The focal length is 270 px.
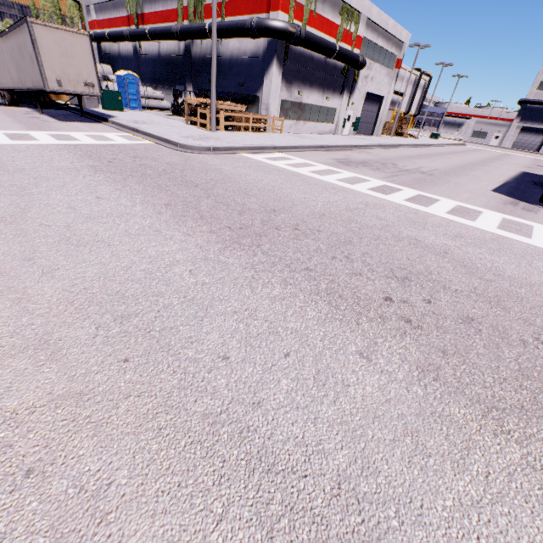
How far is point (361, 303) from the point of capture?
13.1 feet

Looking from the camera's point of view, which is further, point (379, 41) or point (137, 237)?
point (379, 41)

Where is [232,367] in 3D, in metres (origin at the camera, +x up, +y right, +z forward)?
(-0.98, -0.39, 2.76)

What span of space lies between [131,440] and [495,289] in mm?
5845

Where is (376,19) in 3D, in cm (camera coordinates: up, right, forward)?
(2458, 1024, 2653)

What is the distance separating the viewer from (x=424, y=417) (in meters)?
2.56

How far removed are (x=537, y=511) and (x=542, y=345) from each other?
248 cm

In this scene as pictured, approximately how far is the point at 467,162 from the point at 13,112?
109 feet

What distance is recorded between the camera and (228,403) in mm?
2436

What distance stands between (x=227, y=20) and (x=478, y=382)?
29.5 meters

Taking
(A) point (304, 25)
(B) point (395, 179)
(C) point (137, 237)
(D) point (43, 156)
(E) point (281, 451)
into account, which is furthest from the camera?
(A) point (304, 25)

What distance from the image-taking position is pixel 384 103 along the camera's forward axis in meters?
35.3

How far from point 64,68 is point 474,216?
65.4 ft

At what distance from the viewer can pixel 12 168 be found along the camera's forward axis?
23.8 feet

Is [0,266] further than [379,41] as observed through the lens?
No

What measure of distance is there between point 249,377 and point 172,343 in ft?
3.03

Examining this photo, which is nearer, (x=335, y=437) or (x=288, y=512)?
(x=288, y=512)

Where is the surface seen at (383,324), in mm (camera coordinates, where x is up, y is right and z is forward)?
(-710, 1506, 3637)

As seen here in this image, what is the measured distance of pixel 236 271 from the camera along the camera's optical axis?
14.1ft

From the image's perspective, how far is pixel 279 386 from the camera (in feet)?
8.68

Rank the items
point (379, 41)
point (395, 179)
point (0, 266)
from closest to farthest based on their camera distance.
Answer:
point (0, 266)
point (395, 179)
point (379, 41)

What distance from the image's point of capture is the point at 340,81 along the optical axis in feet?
88.8

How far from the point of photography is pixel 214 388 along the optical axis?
8.35ft
